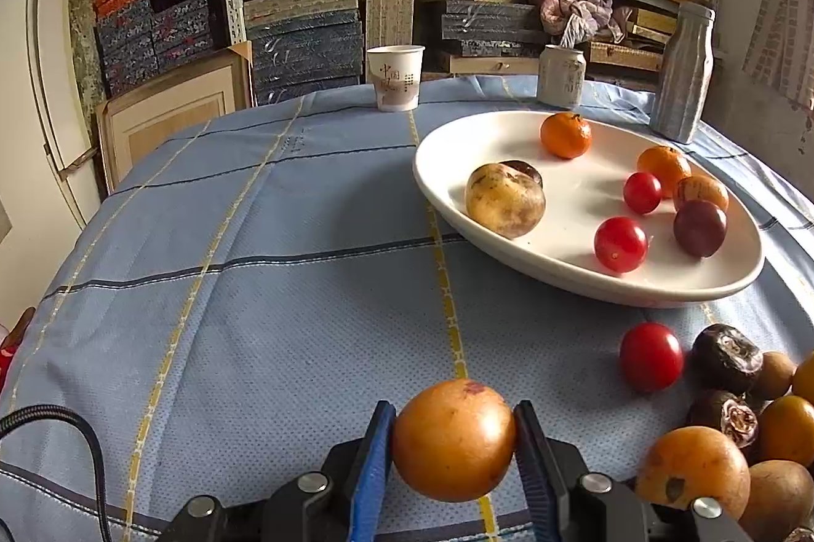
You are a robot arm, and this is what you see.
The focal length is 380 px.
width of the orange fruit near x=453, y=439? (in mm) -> 36 mm
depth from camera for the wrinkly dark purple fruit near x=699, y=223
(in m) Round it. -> 0.20 m
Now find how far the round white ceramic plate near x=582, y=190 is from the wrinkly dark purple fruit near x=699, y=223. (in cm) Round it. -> 10 cm
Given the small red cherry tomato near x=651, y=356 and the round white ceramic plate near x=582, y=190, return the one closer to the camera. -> the small red cherry tomato
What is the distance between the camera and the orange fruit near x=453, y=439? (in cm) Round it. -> 10 cm
